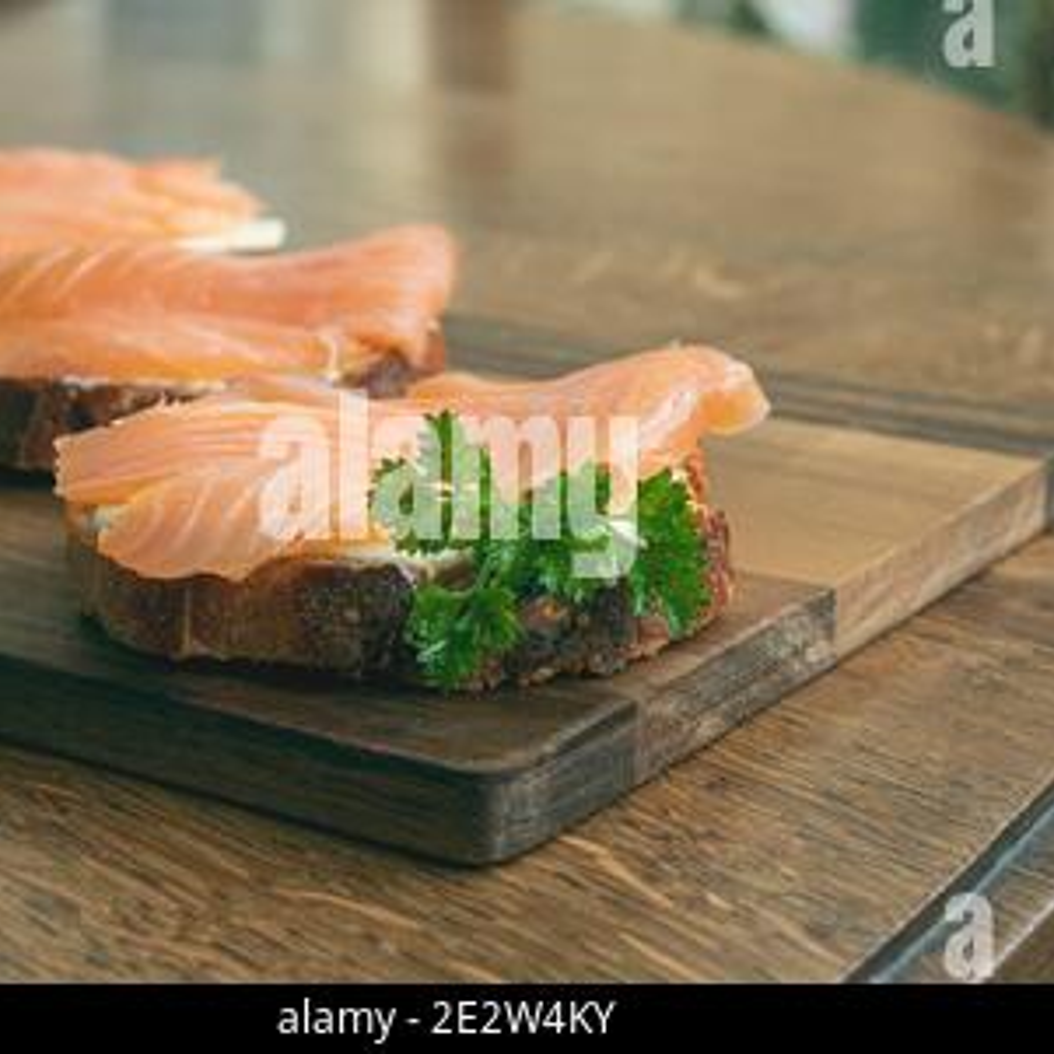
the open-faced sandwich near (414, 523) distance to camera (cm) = 67.5
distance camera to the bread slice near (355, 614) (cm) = 68.0
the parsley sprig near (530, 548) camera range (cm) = 67.5
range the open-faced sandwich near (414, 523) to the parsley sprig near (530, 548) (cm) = 1.9
